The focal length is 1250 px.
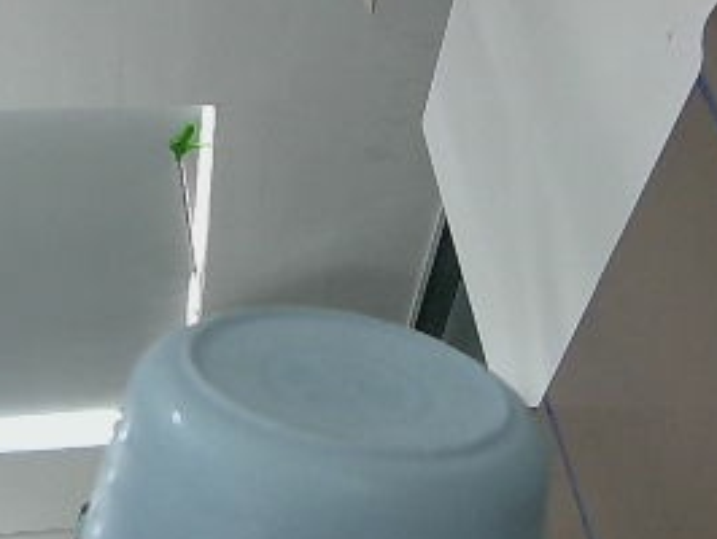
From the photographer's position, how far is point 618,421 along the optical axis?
3.268 ft

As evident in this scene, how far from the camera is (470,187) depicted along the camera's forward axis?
5.332 feet

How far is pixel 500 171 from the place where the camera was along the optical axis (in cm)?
152.0

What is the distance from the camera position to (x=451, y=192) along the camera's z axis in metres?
1.703

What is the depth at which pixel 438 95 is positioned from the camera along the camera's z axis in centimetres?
174.4

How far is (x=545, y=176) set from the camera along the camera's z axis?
1378 millimetres

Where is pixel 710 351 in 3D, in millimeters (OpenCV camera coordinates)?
(229, 52, 843)

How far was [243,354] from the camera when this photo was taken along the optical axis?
6.95 inches

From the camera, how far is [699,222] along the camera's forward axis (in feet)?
2.755

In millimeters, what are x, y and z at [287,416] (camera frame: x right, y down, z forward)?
(-9, 19, 162)

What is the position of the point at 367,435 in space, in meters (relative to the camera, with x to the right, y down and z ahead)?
(0.001, 0.021, 0.163)

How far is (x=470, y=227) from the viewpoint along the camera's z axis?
163.5cm
